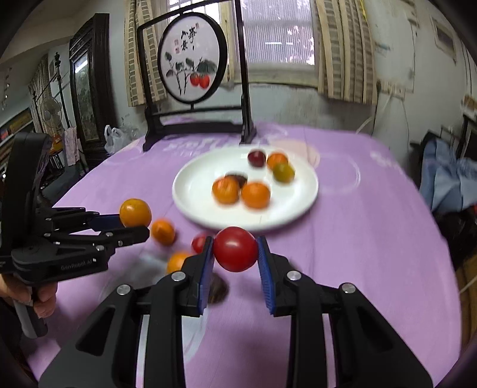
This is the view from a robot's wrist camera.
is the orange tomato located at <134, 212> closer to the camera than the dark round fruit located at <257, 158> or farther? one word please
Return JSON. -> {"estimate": "closer"}
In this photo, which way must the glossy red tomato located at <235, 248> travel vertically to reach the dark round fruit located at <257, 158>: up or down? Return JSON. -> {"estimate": "up"}
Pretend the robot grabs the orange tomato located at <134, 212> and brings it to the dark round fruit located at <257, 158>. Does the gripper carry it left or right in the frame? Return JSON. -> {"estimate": "right"}
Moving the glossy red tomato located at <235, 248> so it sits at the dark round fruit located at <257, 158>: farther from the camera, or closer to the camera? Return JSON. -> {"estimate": "farther"}
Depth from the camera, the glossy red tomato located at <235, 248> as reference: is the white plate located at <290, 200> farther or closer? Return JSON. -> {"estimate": "farther"}
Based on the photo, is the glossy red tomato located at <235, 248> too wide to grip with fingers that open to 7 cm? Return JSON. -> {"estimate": false}
